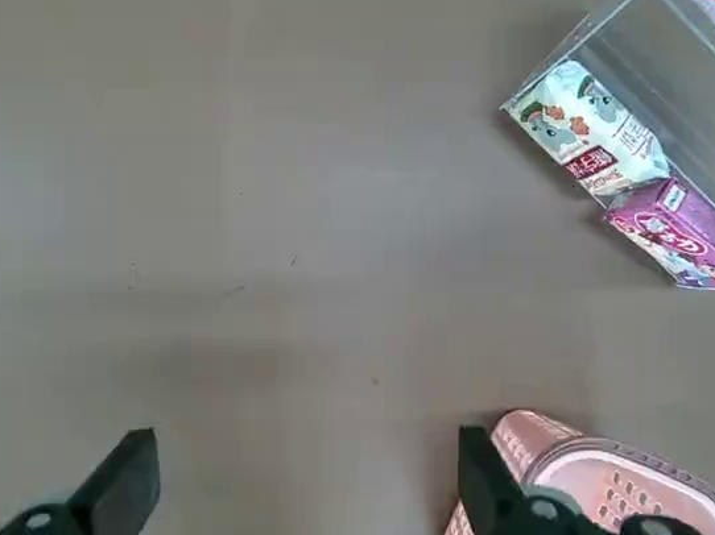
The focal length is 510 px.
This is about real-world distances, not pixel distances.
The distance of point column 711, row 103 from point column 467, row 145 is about 24.3 centimeters.
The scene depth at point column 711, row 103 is 50.6 centimeters.
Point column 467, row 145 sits 61.5 centimeters from the camera.
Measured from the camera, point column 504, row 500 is 10.8 centimeters away.
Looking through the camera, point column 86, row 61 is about 58.4 centimeters away.
